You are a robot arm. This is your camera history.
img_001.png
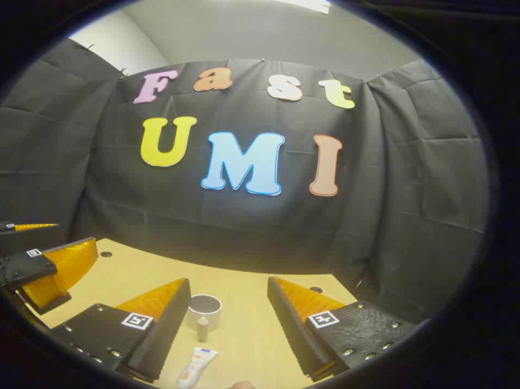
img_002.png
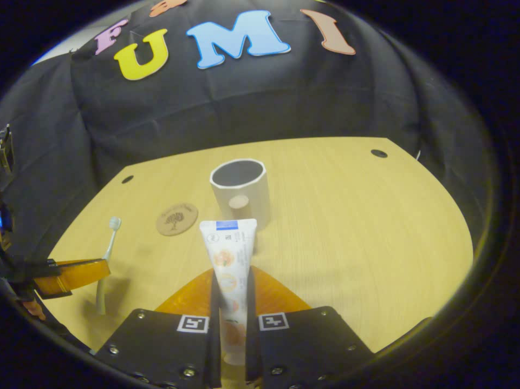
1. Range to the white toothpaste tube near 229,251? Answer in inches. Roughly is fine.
5
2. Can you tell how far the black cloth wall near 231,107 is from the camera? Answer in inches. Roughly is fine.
22
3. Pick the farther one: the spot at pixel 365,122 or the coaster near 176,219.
spot at pixel 365,122
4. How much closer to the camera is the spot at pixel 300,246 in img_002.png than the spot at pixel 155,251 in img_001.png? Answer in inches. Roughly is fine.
19
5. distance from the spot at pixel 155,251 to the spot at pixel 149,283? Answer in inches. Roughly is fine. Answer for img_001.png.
14
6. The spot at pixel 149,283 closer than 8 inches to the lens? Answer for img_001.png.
no
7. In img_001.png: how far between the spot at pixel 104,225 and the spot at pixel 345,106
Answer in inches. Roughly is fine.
60
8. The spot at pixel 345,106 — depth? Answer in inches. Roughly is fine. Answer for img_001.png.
31
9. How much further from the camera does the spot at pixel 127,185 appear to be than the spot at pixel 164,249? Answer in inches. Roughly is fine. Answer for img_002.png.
8
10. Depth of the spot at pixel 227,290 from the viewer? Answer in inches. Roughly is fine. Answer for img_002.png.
5
